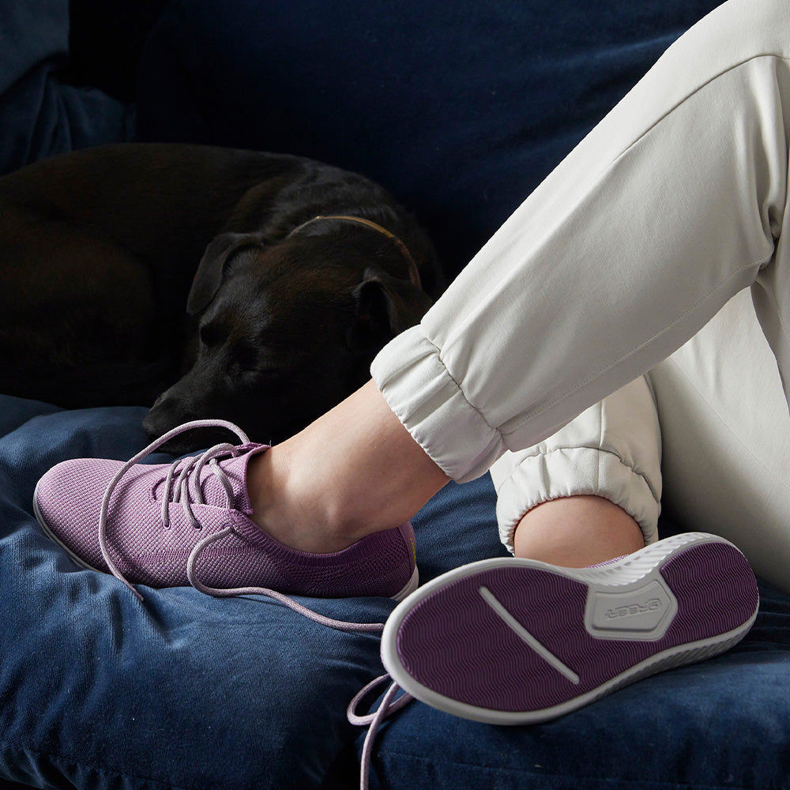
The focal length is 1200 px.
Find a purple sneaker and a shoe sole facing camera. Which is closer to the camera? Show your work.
Purple sneaker: pixel (204, 528), depth ≈ 86.9 cm
Shoe sole facing camera: pixel (565, 627), depth ≈ 70.9 cm
Compare the depths: 70.9 < 86.9
Closer to the camera: shoe sole facing camera
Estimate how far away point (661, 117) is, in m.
0.714
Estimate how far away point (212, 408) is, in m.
1.209
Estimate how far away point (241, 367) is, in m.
1.242
